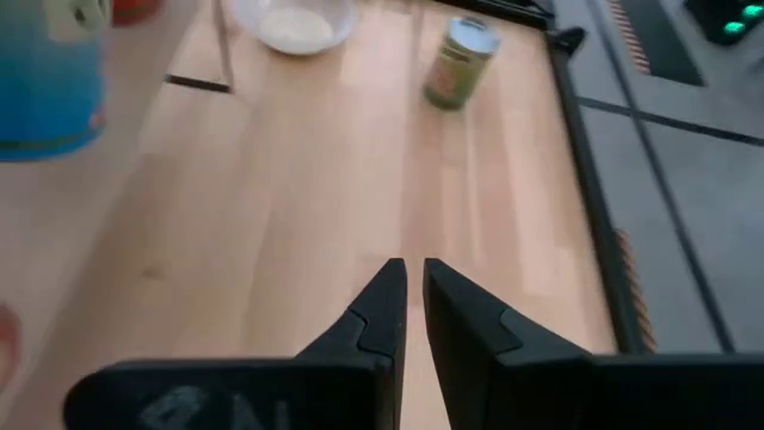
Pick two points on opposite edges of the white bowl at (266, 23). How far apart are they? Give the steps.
Physical size: about 14.0 cm
Edges: (242, 27), (352, 27)
Apparent size = 352 - 242 = 110 px
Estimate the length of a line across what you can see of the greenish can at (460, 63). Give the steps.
Physical size: about 5.9 cm
Edges: (437, 54), (482, 72)
Apparent size = sqrt((482 - 437)^2 + (72 - 54)^2) = 48 px
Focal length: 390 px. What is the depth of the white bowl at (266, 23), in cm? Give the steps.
Depth = focal length * physical size / apparent size = 390 * 14.0 / 110 = 49.6 cm
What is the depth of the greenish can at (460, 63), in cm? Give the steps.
Depth = focal length * physical size / apparent size = 390 * 5.9 / 48 = 47.9 cm
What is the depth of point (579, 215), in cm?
48.9
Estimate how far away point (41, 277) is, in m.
0.189
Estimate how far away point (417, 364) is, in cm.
35.3
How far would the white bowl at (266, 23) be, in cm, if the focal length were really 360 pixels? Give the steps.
Depth = focal length * physical size / apparent size = 360 * 14.0 / 110 = 45.8 cm
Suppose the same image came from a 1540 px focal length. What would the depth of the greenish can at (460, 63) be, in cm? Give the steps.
Depth = focal length * physical size / apparent size = 1540 * 5.9 / 48 = 189.3 cm
